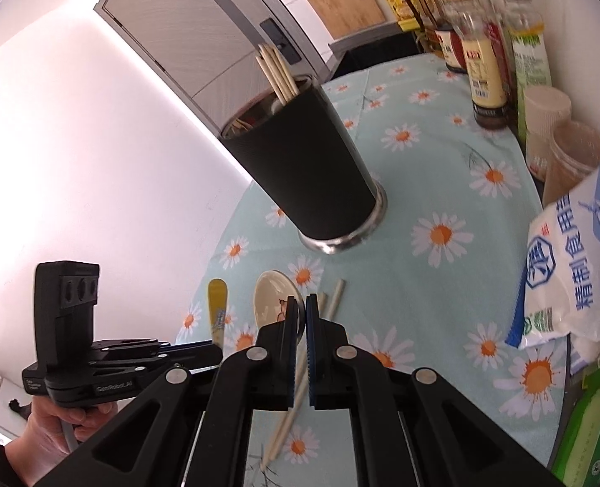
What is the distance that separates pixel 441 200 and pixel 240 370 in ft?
0.83

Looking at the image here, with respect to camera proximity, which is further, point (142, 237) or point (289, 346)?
point (142, 237)

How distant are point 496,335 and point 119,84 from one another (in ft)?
6.07

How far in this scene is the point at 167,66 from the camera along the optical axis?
113.5 centimetres

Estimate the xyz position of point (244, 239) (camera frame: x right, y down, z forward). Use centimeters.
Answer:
(-8.6, -0.7, 39.5)

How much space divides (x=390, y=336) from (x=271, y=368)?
0.497 ft

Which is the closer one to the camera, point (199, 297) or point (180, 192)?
point (199, 297)

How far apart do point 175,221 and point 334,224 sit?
4.718 feet

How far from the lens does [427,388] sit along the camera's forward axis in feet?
0.19

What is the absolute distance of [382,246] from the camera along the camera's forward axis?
0.25m

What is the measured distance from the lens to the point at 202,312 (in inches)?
13.84

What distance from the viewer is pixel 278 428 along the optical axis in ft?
0.63

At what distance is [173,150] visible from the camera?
4.624ft

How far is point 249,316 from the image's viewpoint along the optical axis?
0.30 m

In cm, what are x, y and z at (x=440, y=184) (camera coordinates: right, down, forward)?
(15.7, -6.6, 25.0)

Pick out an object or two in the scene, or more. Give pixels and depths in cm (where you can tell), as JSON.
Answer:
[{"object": "holder", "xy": [302, 171], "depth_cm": 21.2}, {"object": "blue-white salt bag", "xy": [582, 280]}]

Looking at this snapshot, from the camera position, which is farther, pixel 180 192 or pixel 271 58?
pixel 180 192

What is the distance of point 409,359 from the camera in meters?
0.18
